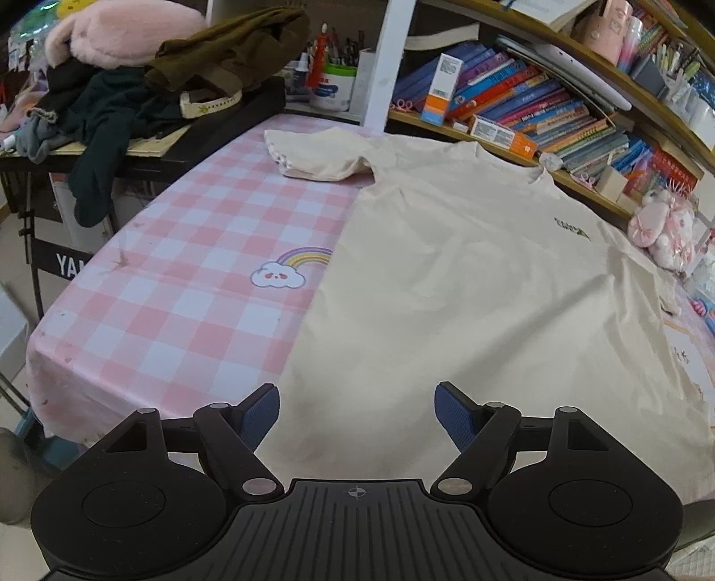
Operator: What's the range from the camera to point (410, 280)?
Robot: 279 millimetres.
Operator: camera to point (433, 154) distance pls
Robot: 528 millimetres.
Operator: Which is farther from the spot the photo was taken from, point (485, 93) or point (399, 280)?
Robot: Point (485, 93).
